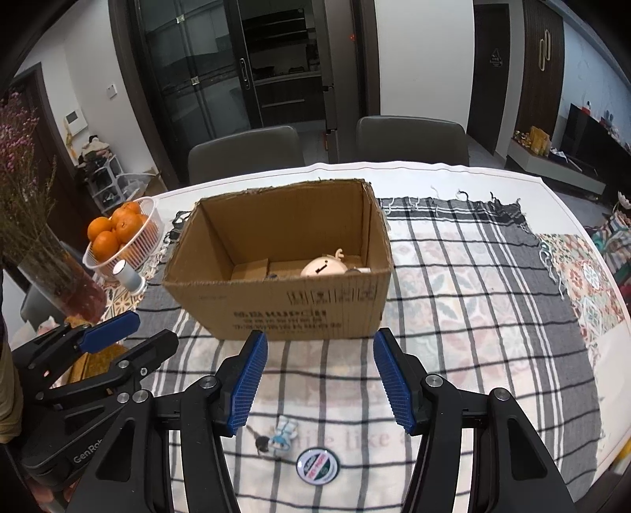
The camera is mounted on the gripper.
Prompt: Work out how far pixel [123, 190] is from the camera's viewpoint. Use cm. Number only.
Response: 127.9

Prompt: When you look at this picture and think about how far things are from the camera, which would you say is nearer, pixel [360, 171] or pixel [499, 394]?
Response: pixel [499, 394]

Prompt: Compute the depth of pixel [357, 274] in camera coordinates. Use cm. Number only.
Response: 19.9

Prompt: 3 centimetres — is pixel [224, 389] closer than that to the camera?
Response: Nope.

Prompt: Find the distance between pixel [137, 186] and the camera. Use cm. Number only.
Response: 129.7

